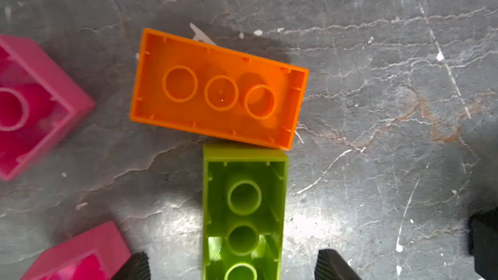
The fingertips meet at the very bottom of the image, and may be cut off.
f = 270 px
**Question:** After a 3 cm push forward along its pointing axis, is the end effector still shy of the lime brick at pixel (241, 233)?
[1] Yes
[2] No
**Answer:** [2]

